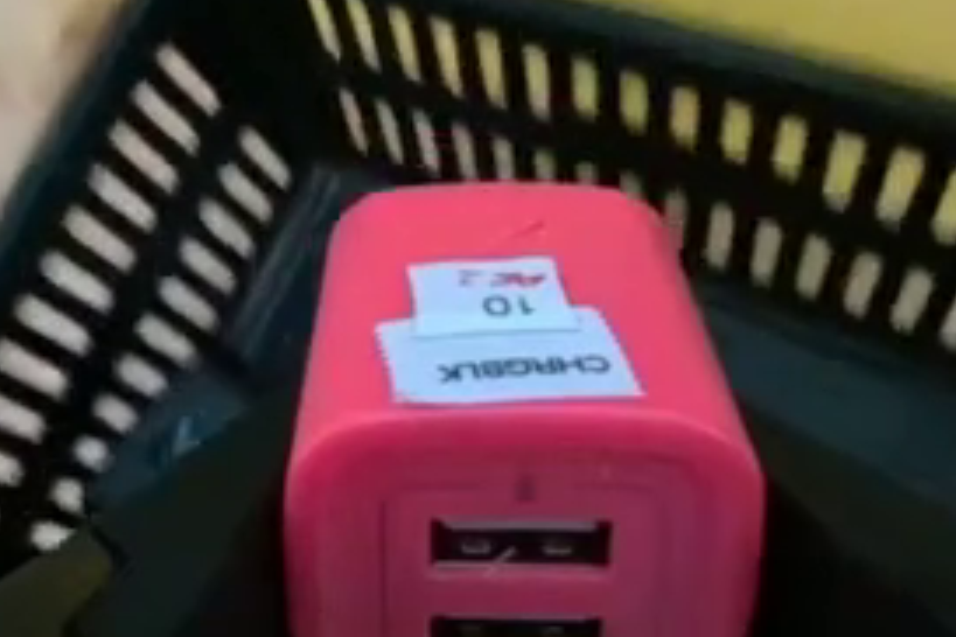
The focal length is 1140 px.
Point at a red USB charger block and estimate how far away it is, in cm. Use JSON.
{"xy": [523, 474], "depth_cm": 7.7}
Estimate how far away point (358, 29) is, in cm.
16.5
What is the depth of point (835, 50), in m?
0.13
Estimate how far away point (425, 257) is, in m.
0.10
